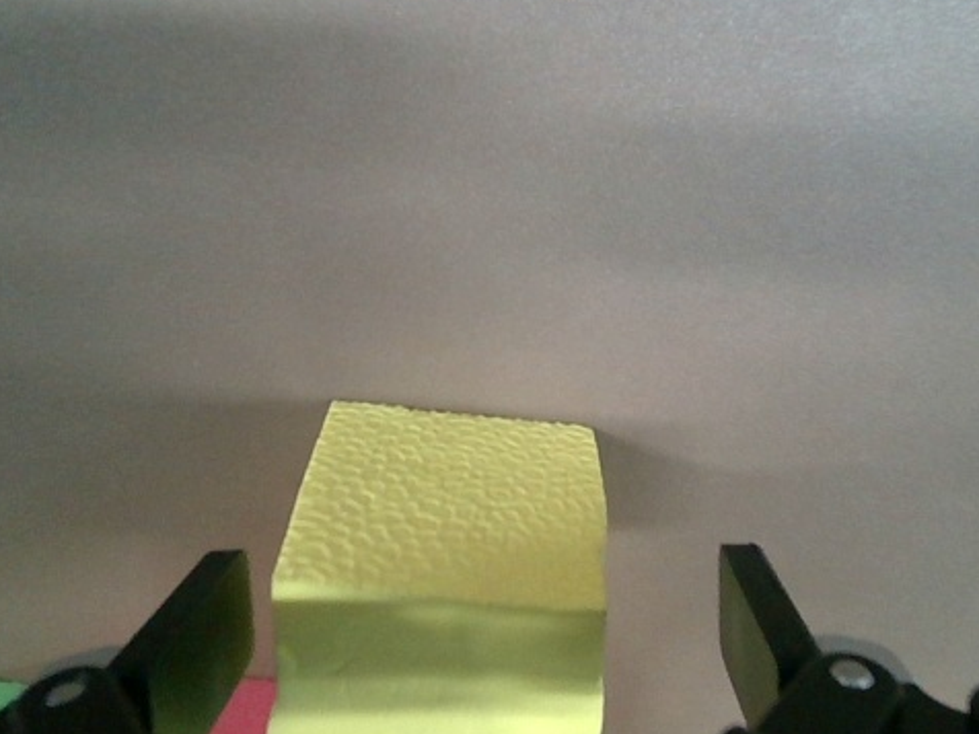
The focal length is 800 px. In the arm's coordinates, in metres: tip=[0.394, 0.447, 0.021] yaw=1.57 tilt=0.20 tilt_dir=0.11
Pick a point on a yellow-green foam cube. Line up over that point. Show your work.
Yellow-green foam cube: pixel (443, 566)
Where the gripper would land: (487, 558)
Error right in the image ≈ -0.006 m
Error up in the image ≈ 0.018 m
Image right, in the arm's axes = (cos(yaw), sin(yaw)) = (cos(1.57), sin(1.57)) = (0.001, 1.000)
Image up, in the arm's axes = (-sin(yaw), cos(yaw)) = (-1.000, 0.001)
Move = error right * image right + error up * image up = -0.006 * (0.001, 1.000) + 0.018 * (-1.000, 0.001) = (-0.018, -0.006) m
New position = tip + move = (0.394, 0.447) + (-0.018, -0.006) = (0.376, 0.441) m
Length of the move = sqrt((-0.018)^2 + (-0.006)^2) = 0.019 m
Lined up before moving (within 0.02 m)? 0.019 < 0.02, so yes
